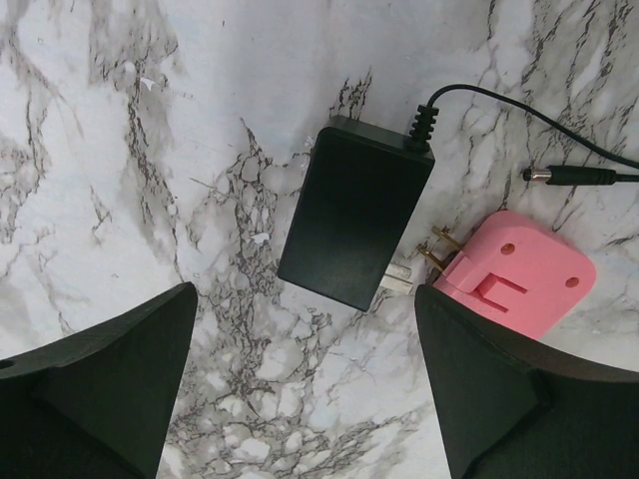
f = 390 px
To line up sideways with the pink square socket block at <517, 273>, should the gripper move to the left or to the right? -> Right
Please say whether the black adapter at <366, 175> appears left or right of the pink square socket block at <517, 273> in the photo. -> Left
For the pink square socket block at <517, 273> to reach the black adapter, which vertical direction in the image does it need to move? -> Up
